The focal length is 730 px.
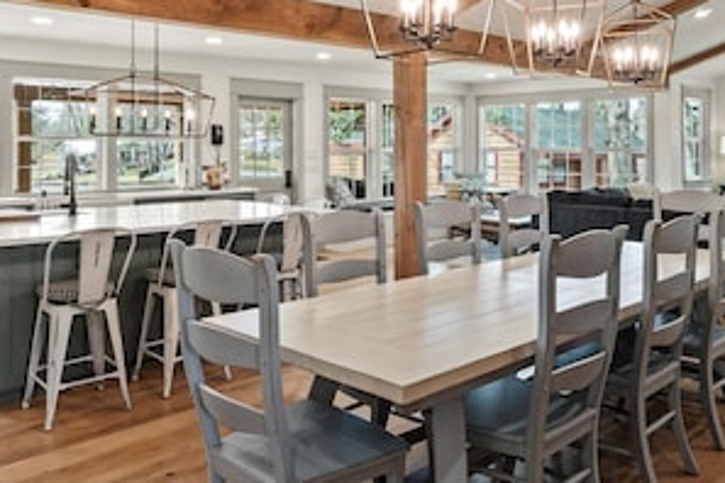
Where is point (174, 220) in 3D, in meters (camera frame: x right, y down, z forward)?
(-1.14, -0.15, 4.56)

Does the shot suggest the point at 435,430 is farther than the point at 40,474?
No

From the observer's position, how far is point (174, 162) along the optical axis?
788cm

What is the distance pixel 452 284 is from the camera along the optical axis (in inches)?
119

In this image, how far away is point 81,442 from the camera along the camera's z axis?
11.7ft

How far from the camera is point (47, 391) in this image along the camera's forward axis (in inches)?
152

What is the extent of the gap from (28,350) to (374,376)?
9.33 ft

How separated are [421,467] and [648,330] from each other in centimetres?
103

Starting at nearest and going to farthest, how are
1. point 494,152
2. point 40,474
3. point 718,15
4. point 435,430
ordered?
1. point 435,430
2. point 40,474
3. point 718,15
4. point 494,152

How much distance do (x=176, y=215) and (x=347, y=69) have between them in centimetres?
455

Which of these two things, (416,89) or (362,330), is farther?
(416,89)

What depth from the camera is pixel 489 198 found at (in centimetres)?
1005

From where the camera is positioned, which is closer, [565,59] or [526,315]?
[526,315]

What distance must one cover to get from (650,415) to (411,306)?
5.77 feet

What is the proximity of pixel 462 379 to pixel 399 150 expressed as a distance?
360cm

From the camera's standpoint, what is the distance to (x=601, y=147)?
10.1 meters

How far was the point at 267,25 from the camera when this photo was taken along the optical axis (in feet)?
15.7

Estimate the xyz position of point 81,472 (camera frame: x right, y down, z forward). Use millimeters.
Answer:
(-1153, 927, 3272)

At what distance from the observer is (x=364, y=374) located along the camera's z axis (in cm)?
193

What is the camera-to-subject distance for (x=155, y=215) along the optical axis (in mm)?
4893

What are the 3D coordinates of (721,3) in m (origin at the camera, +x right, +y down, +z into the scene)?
(3.75, -2.48, 7.15)

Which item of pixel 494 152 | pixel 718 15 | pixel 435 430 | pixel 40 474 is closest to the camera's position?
pixel 435 430

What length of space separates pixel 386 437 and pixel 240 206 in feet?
11.4
